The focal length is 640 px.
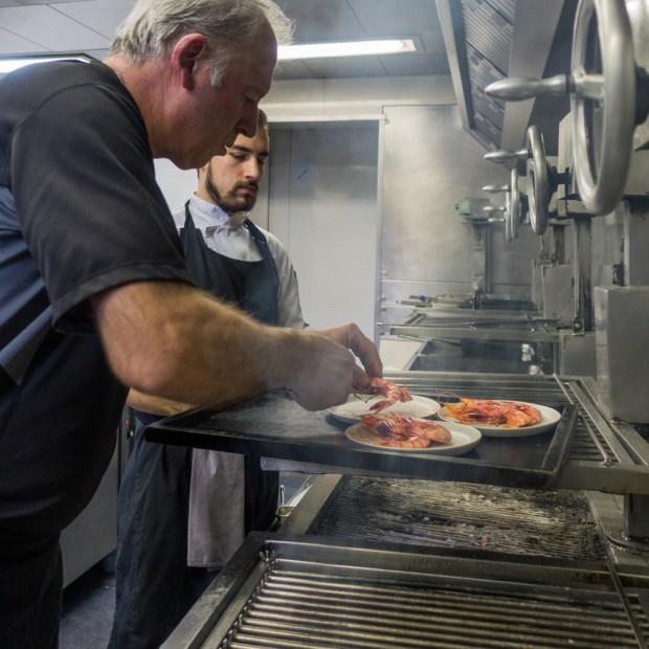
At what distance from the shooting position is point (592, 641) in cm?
84

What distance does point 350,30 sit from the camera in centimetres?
406

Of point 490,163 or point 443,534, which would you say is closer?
point 443,534

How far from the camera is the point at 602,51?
795mm

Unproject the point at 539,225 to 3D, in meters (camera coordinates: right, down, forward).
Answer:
(0.68, -0.31, 2.02)

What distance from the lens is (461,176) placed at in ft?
16.5

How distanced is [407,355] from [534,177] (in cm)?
162

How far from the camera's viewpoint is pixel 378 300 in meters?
5.28

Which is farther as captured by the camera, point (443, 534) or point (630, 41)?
point (443, 534)

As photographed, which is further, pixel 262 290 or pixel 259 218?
pixel 259 218

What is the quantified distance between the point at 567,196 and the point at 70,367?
4.69 ft

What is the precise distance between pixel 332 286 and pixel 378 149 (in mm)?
1297

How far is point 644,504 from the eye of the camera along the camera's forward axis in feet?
3.63

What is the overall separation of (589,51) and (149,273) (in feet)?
2.68

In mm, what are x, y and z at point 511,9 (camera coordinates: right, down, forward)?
(580, -977, 1986)

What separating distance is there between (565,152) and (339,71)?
349 centimetres

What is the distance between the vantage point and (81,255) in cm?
77

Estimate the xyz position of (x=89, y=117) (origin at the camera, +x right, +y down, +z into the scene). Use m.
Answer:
(-0.31, -0.27, 0.83)

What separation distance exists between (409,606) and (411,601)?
0.5 inches

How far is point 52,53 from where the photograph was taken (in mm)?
4879

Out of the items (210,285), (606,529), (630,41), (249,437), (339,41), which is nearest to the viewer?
(630,41)

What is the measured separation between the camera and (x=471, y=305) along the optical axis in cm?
425

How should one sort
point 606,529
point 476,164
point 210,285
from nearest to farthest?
point 606,529 < point 210,285 < point 476,164
